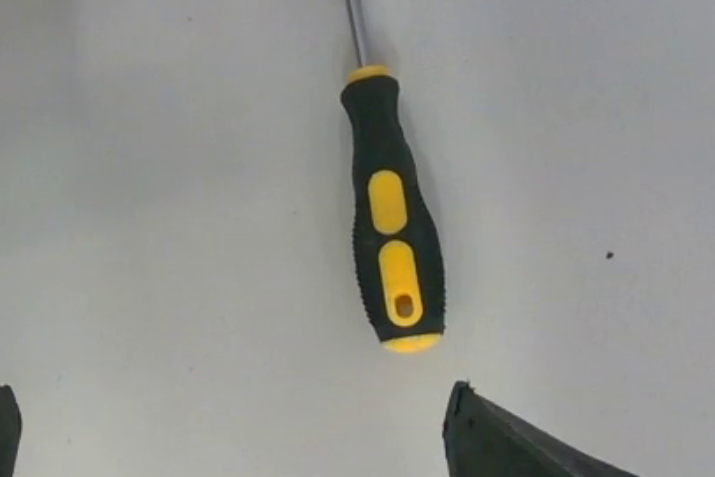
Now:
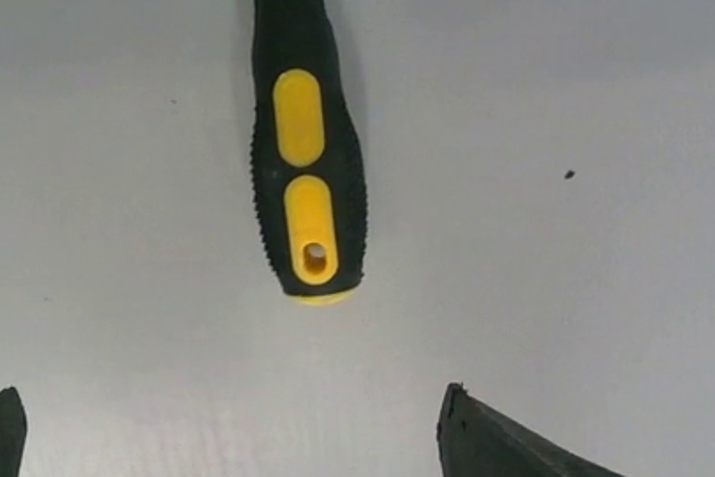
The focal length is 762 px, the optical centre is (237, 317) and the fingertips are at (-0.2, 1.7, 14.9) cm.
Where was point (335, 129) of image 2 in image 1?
[414, 208]
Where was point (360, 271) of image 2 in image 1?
[442, 319]
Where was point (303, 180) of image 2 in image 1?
[392, 244]
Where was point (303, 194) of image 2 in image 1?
[392, 254]
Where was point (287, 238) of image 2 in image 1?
[382, 290]
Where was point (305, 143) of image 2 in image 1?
[392, 218]
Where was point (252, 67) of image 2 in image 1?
[352, 178]
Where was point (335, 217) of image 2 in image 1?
[418, 272]
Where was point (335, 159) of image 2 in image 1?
[415, 229]
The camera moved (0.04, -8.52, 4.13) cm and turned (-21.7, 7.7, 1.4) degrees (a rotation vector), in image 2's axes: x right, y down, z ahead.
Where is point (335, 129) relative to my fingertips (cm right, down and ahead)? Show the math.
In image 1: (414, 208)
Lens distortion: small
With the camera's turn undone = (414, 208) rotated by (21.7, -7.7, -1.4) degrees = (318, -117)
Parallax in y = -117 - 129 = -246 px
Pixels from centre = -117 - 317 = -434 px
Depth = (focal length × move down - pixels from centre × move ahead) / parallax = (762 × (-8.52) - (-434) × 4.13) / (-246) = (-6492.24 - (-1792.42)) / (-246) = -4699.82 / (-246) = 19.1 cm
Right of the camera = (x - centre x) × depth / focal length = (335 - 237) × 19.1 / 762 = 2.5 cm
Down from the camera = (y - centre y) × depth / focal length = (129 - 317) × 19.1 / 762 = -4.7 cm
Offset = (right, down, depth) - fingertips = (2.5, -4.7, 19.1) - (-0.2, 1.7, 14.9) = (2.7, -6.4, 4.2) cm
Between the fingers? no
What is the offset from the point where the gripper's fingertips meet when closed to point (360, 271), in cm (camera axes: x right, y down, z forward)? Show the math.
In image 1: (442, 319)
Lens distortion: small
With the camera's turn undone = (442, 319) rotated by (21.7, -7.7, -1.4) degrees = (342, 16)
Parallax in y = 16 - 271 = -255 px
Pixels from centre = 16 - 317 = -301 px
Depth = (focal length × move down - pixels from centre × move ahead) / parallax = (762 × (-8.52) - (-301) × 4.13) / (-255) = (-6492.24 - (-1243.13)) / (-255) = -5249.11 / (-255) = 20.6 cm
Right of the camera = (x - centre x) × depth / focal length = (360 - 237) × 20.6 / 762 = 3.3 cm
Down from the camera = (y - centre y) × depth / focal length = (271 - 317) × 20.6 / 762 = -1.2 cm
Offset = (right, down, depth) - fingertips = (3.3, -1.2, 20.6) - (-0.2, 1.7, 14.9) = (3.5, -2.9, 5.7) cm
Between the fingers? no
